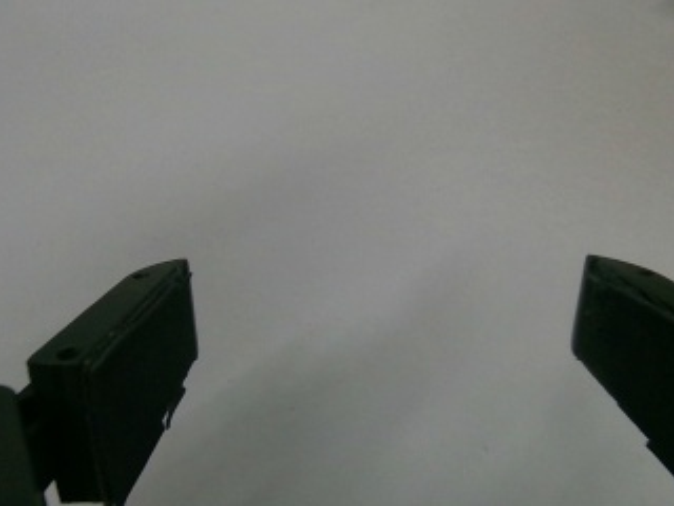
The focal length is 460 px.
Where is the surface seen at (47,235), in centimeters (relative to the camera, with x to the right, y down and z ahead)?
(-10.1, -0.6, 15.8)

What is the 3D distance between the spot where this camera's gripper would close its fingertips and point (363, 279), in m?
0.040

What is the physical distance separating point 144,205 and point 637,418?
0.518 ft

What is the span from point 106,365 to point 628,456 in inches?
5.29

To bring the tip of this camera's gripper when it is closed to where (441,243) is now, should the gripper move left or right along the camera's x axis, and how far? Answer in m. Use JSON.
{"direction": "right", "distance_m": 0.027}

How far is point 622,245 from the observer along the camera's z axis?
6.47 inches

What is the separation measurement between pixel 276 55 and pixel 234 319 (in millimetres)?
139

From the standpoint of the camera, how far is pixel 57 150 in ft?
0.591

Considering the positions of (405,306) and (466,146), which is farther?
(466,146)

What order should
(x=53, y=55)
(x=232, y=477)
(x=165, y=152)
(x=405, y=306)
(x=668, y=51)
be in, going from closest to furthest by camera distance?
(x=232, y=477)
(x=405, y=306)
(x=165, y=152)
(x=53, y=55)
(x=668, y=51)

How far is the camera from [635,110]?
0.680 ft

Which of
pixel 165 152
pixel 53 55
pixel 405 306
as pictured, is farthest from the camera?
pixel 53 55

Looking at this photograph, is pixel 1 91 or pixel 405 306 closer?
pixel 405 306

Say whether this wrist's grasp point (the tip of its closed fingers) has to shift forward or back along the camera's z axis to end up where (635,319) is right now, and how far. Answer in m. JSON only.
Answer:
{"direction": "back", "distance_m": 0.036}

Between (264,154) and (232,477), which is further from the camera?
(264,154)

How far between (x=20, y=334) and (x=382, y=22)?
0.215 metres

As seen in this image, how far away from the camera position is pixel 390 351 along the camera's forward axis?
0.458 feet

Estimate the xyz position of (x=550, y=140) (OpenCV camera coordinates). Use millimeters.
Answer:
(91, -48, 194)

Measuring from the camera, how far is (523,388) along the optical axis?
0.441 feet

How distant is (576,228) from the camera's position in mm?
168

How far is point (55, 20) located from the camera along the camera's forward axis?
0.751 ft

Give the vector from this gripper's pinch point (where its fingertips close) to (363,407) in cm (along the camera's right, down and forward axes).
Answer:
(-0.2, 3.6, 1.6)

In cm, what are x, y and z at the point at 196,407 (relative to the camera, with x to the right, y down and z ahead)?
(-3.9, 4.4, 12.8)

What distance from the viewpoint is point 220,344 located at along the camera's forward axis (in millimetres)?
139

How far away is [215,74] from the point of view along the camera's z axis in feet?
0.689

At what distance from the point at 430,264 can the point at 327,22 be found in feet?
0.502

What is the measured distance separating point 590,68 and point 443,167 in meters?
0.109
